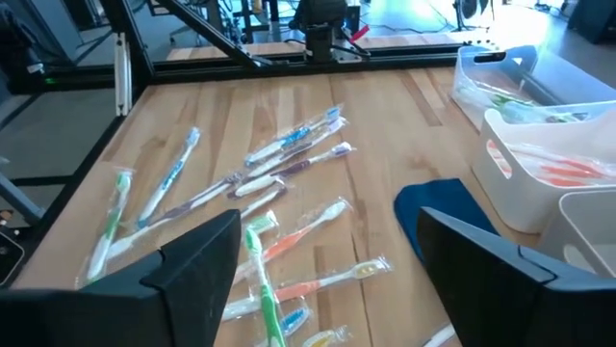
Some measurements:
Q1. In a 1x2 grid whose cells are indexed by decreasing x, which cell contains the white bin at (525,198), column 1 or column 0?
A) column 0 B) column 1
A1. A) column 0

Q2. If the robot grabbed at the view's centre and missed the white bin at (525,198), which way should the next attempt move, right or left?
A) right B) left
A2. A) right

